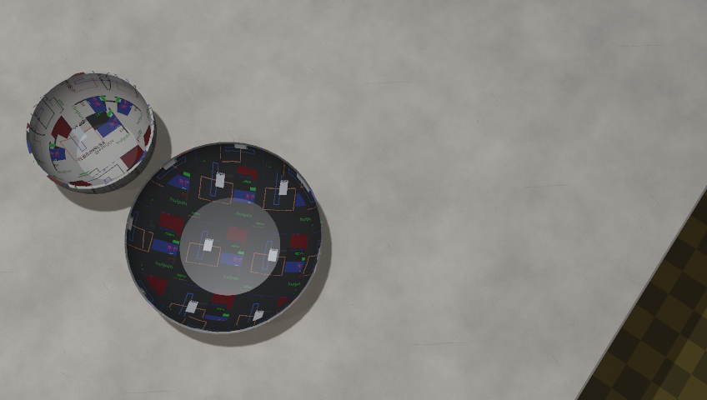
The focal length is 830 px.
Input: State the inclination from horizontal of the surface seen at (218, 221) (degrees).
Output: 0°
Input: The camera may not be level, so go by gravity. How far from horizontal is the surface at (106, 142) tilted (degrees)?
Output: 0°
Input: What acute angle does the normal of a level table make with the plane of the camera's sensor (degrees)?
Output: 73°
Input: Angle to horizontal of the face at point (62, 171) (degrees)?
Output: 56°
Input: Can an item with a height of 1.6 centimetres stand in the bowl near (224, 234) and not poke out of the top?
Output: Yep
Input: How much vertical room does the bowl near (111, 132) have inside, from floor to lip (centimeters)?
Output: 4.9 centimetres
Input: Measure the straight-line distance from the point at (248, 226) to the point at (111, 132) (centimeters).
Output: 14.2 centimetres
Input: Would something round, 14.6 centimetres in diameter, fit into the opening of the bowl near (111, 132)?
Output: Nope
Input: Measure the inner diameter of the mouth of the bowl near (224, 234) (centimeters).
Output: 14.8 centimetres
